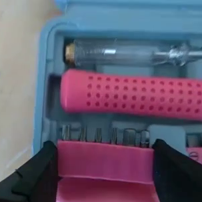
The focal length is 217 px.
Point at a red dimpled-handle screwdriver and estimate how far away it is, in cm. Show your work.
Position in the image: (159, 94)
Edges: (178, 118), (181, 78)
Size in the image = √((181 − 178)² + (118 − 78)²) = 40 px
Actual size ≈ 2.3 cm
Depth = focal length × actual size / size in the image = 217 × 2.3 / 40 = 12.5 cm
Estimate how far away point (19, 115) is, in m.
0.15
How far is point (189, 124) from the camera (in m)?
0.13
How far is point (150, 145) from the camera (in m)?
0.12
